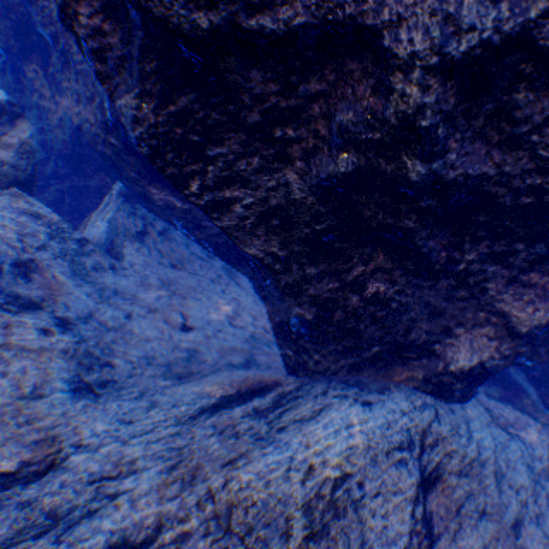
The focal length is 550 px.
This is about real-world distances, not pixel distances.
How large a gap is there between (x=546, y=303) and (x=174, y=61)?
8.47ft

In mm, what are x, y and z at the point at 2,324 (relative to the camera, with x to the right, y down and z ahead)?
(-1564, 268, 3693)

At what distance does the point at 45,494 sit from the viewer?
2909 mm

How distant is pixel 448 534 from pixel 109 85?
3153 mm

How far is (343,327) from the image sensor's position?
3434 millimetres

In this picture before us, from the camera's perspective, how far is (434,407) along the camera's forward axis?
3599 millimetres

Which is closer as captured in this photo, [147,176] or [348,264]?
[348,264]

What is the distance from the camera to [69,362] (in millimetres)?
3686

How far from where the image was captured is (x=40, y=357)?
361 cm

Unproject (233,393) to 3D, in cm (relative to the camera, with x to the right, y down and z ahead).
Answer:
(-22, 73, 368)

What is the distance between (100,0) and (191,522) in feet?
7.83

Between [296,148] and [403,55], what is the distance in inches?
28.3

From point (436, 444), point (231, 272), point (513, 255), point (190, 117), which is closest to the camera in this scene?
point (190, 117)

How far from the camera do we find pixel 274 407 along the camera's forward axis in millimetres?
3418

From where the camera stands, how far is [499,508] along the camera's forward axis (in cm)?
391

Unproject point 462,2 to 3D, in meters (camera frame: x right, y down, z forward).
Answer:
(0.75, -1.09, 2.01)

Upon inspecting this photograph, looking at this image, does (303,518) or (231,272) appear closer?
(303,518)

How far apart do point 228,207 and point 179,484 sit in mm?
1374

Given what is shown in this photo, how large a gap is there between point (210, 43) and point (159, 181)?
7.34ft

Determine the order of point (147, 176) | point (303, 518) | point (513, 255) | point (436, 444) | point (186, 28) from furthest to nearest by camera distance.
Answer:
point (147, 176) → point (436, 444) → point (513, 255) → point (303, 518) → point (186, 28)

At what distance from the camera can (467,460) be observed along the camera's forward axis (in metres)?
3.74

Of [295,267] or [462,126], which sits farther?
[295,267]

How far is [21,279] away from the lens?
4065 mm
